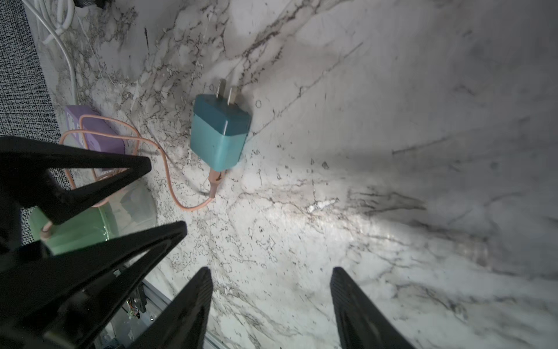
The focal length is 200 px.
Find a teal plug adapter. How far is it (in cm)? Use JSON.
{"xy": [221, 121], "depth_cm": 13.9}
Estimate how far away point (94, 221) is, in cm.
22.9
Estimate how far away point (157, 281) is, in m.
0.35
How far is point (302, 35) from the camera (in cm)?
12.1
